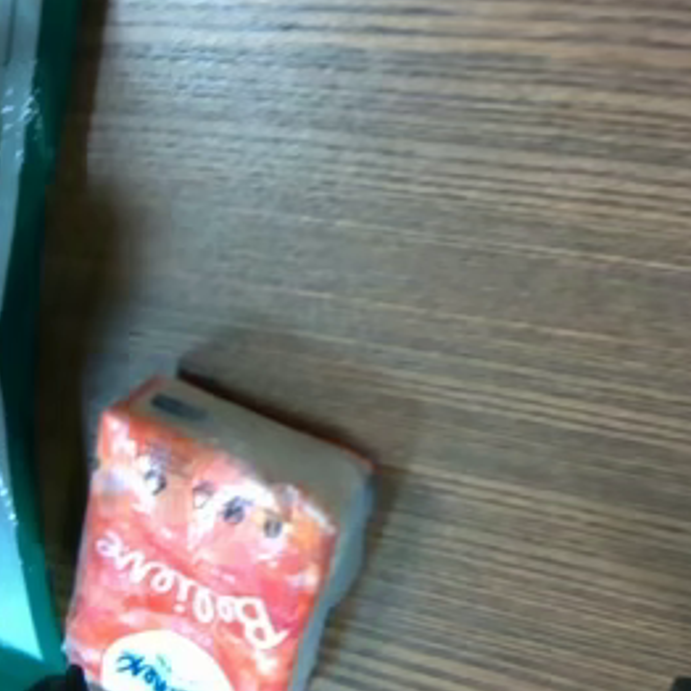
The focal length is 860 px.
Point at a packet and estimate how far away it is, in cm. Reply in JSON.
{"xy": [228, 512], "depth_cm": 16.5}
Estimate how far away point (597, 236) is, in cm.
15.2
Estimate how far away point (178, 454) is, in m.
0.166
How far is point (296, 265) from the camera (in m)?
0.173
